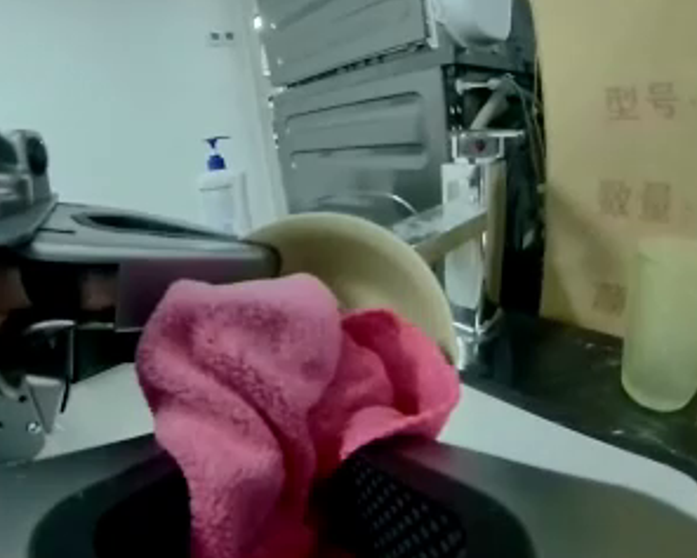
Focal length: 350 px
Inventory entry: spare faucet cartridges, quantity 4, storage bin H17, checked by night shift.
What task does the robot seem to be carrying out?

It seems to be wiping a round, cream-colored dish with a pink cloth.

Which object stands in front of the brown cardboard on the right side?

A pale green, translucent cup stands in front of the cardboard.

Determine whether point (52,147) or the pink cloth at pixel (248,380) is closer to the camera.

The pink cloth at pixel (248,380)

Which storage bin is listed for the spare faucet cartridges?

Bin H17

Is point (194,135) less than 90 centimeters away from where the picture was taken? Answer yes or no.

No

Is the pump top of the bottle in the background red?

No, the pump top is blue.

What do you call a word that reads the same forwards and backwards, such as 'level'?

A palindrome

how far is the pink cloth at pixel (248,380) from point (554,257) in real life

Around 32.3 centimeters

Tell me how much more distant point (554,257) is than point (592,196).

Around 4.7 centimeters

